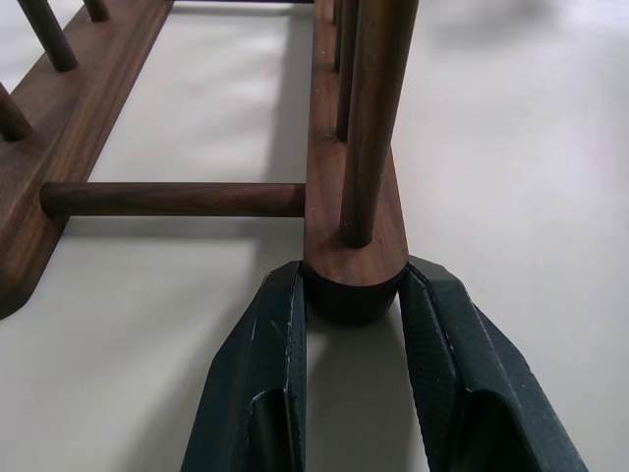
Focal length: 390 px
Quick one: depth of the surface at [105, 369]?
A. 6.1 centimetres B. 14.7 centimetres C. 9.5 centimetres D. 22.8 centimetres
C. 9.5 centimetres
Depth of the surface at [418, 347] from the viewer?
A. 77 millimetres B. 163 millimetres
A. 77 millimetres
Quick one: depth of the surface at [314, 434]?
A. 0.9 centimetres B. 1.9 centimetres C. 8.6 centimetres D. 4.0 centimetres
C. 8.6 centimetres
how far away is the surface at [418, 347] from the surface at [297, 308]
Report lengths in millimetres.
26 millimetres
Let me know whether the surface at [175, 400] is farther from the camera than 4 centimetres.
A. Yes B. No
A. Yes
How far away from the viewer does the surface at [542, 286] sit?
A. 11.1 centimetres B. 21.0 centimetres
A. 11.1 centimetres
